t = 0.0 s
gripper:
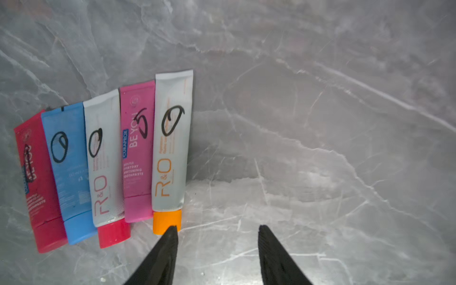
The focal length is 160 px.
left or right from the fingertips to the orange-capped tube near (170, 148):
left
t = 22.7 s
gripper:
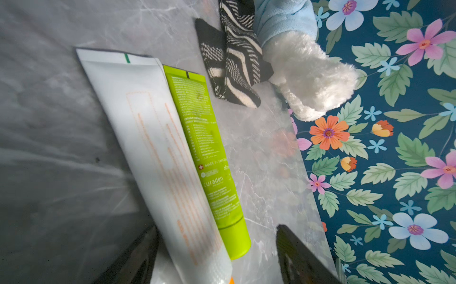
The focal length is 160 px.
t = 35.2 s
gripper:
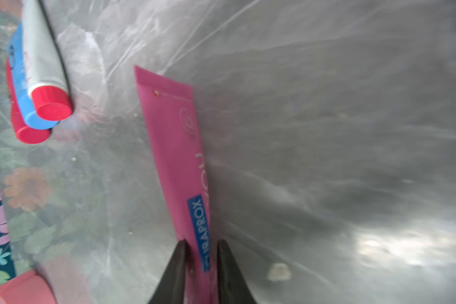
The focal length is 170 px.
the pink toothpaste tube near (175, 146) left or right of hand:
left
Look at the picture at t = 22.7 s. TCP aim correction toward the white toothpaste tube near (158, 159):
left by 36 mm; up by 38 mm
